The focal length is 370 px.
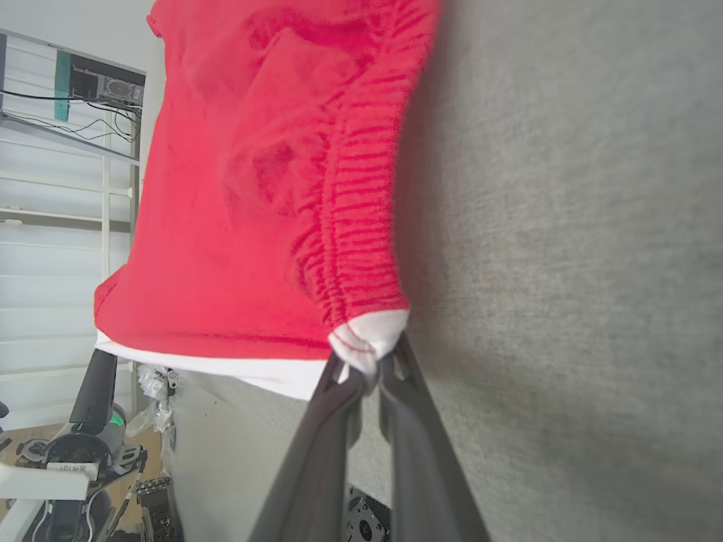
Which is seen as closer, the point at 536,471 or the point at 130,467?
the point at 536,471

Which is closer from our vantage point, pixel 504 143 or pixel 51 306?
pixel 504 143

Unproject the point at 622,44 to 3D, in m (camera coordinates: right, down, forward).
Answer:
(0.045, -0.039, 0.064)

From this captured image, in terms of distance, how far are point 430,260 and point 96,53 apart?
1079 millimetres

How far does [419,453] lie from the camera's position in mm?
63

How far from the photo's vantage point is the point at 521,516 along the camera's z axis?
8.0 centimetres

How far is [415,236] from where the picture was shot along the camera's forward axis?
107mm

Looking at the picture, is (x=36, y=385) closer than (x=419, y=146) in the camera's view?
No

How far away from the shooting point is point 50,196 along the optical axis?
5.631 ft

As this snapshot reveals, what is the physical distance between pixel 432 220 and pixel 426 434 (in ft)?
0.188

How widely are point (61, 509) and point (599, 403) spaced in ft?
1.183

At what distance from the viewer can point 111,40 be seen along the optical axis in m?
0.849

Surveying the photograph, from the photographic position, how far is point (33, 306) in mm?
1738

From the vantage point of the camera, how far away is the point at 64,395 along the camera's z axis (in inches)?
72.59

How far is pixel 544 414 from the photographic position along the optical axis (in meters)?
0.077

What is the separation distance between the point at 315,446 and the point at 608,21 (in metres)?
0.092

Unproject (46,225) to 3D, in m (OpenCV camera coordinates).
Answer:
(-1.478, -0.214, 1.734)

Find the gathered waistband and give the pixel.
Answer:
(351, 226)
